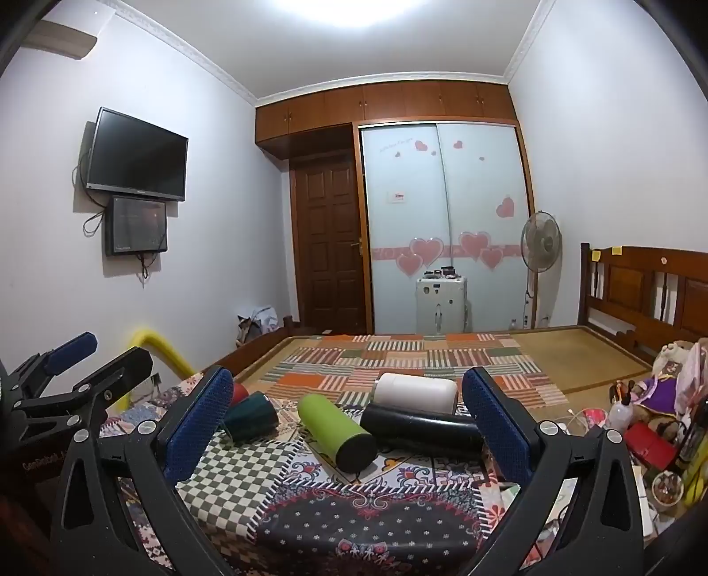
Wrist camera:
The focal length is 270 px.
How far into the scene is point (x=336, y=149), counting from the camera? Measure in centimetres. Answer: approximately 281.9 cm
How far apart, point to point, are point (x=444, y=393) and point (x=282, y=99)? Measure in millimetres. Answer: approximately 2922 mm
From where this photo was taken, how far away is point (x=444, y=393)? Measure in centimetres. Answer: approximately 39.0 cm
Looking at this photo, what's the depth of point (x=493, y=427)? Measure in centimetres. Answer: approximately 8.1 cm
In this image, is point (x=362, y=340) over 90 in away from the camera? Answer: no
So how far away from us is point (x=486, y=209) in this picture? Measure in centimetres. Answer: approximately 205.8 cm
